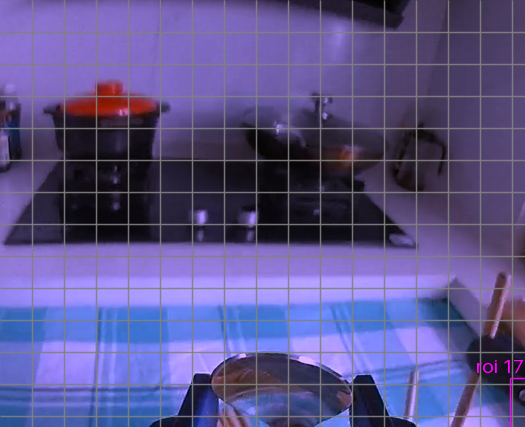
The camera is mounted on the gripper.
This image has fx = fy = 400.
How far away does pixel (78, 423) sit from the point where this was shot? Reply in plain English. Pixel (78, 423) appears at a camera distance of 37.4 centimetres.
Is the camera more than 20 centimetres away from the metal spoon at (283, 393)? No.
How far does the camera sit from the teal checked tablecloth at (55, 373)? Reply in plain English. Seen from the camera, the teal checked tablecloth at (55, 373) lies at a depth of 42.9 centimetres.
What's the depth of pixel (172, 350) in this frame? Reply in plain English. Pixel (172, 350) is at a depth of 50.2 centimetres.
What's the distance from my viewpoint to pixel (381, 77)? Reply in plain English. From the lens, pixel (381, 77) is about 110.1 centimetres away.
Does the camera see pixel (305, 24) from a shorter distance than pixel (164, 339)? No.
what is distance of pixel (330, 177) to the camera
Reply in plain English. Relative to the camera, pixel (330, 177) sits at a depth of 80.1 centimetres.
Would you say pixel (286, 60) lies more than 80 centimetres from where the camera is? Yes.
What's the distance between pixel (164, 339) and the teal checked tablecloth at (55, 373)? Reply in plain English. Measured point to point, pixel (164, 339) and the teal checked tablecloth at (55, 373) are 15.6 centimetres apart.
